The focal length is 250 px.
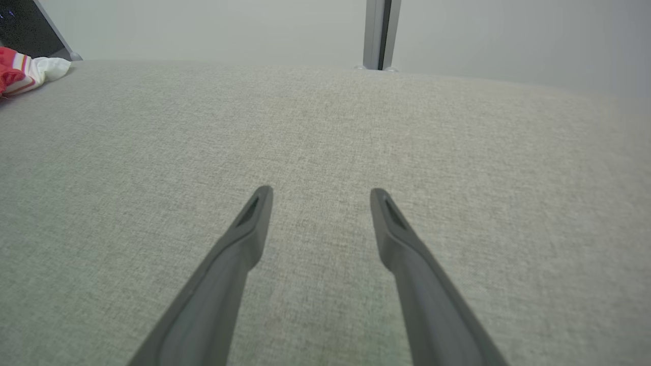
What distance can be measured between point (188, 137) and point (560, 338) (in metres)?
0.258

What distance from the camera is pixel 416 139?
0.190 meters

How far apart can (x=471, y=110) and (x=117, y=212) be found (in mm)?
284

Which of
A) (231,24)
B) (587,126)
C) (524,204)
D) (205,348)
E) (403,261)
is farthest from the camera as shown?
(231,24)

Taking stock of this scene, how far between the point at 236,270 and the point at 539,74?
655mm

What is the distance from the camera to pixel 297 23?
1.772 feet

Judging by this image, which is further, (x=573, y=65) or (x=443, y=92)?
(x=573, y=65)

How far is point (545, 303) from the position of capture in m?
0.109

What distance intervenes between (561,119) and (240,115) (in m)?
0.284

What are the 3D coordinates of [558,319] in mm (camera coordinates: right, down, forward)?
(103, 62, 104)

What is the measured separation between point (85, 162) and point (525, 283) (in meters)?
0.300

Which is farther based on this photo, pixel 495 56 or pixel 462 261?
pixel 495 56

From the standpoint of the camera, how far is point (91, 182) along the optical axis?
173 millimetres

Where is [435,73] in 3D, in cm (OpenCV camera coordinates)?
(24.0, -23.1, 53.6)

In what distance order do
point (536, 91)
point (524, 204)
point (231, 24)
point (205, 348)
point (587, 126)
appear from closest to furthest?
point (205, 348), point (524, 204), point (587, 126), point (536, 91), point (231, 24)

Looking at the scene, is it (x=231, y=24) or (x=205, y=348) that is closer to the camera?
(x=205, y=348)

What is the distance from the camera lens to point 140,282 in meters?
0.123

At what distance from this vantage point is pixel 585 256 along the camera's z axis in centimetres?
12.3

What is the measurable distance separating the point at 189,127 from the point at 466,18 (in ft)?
1.700

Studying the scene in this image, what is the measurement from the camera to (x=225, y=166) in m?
0.177

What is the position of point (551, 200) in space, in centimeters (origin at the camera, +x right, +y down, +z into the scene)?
(13.8, 1.2, 14.7)

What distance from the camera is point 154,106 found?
244 millimetres

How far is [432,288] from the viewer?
65 mm
